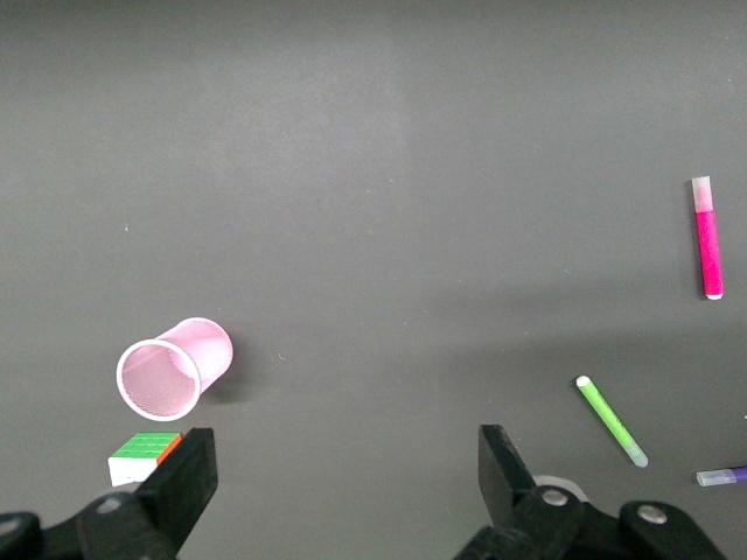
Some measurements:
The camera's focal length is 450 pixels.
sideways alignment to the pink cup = Left 23.6 cm
